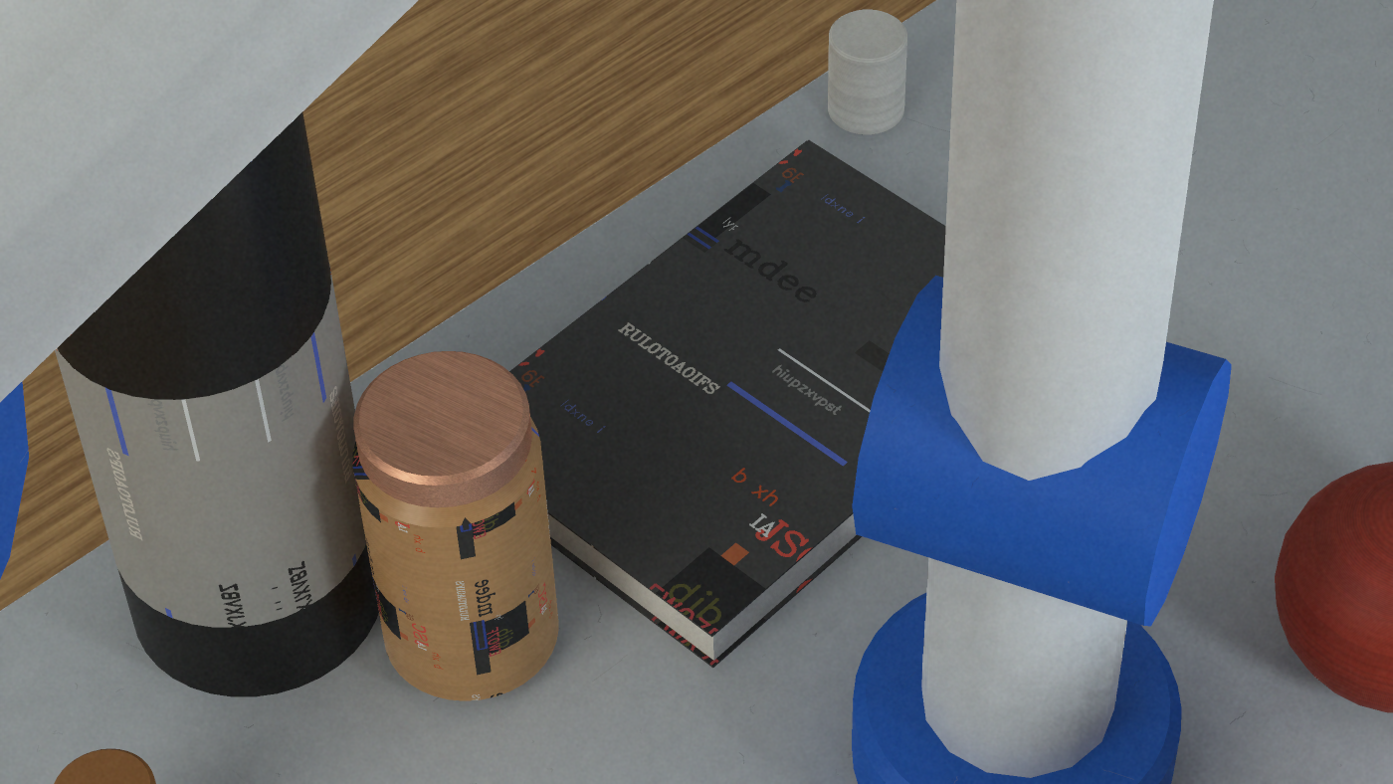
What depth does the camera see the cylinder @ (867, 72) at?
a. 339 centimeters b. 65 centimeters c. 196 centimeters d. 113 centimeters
d.
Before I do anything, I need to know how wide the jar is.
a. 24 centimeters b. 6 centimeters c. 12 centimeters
b.
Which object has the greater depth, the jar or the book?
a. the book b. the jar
a.
